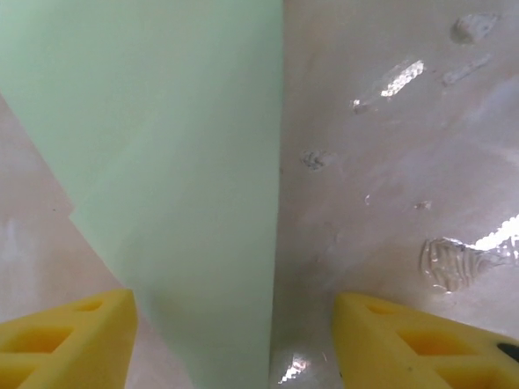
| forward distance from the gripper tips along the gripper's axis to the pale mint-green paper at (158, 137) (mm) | 27 |
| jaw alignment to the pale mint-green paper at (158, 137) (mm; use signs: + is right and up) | -22, +39 |
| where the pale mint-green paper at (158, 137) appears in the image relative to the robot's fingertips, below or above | above |
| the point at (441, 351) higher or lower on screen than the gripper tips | lower |
